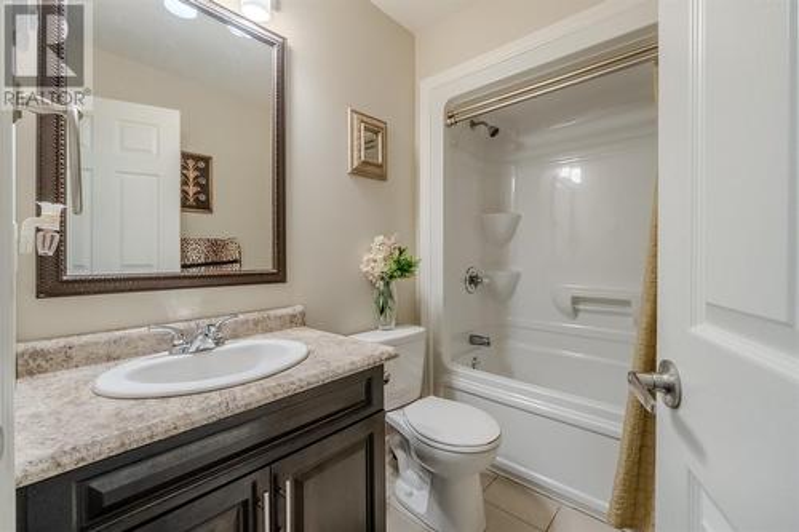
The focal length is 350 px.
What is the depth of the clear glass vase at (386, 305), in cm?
175.1
